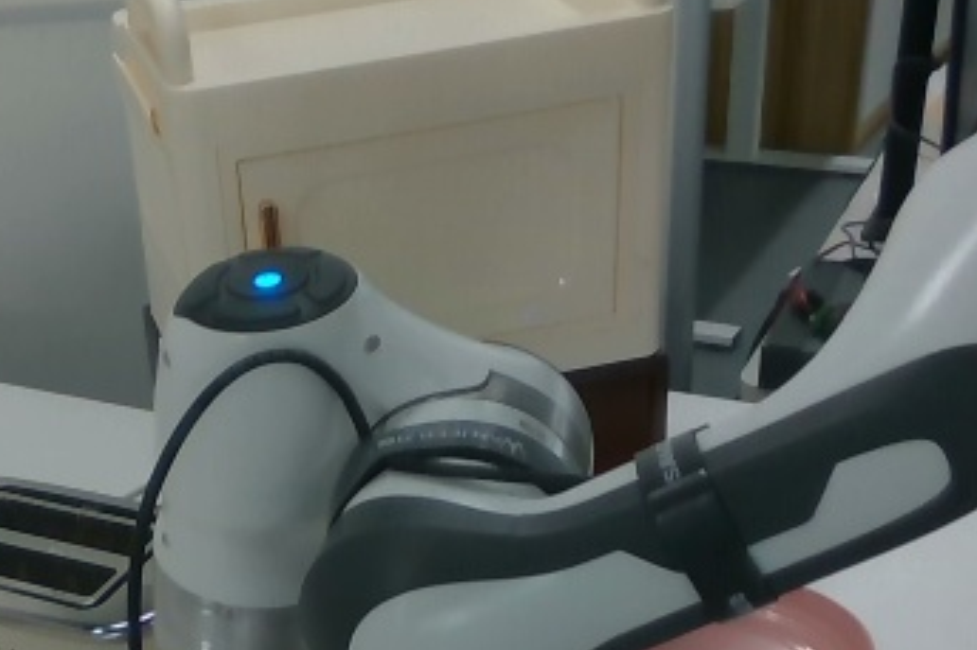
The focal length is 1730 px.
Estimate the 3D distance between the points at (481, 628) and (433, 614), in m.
0.017
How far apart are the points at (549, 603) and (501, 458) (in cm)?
6.9
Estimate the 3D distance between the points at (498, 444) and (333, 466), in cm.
7.3
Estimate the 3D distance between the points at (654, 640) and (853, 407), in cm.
10.4
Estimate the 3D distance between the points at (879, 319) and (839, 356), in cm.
1.7
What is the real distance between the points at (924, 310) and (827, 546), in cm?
8.1
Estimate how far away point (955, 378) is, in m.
0.540
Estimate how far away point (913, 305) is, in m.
0.553
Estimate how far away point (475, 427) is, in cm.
64.3
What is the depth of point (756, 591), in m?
0.581
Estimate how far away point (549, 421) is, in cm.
66.2
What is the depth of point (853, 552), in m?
0.571
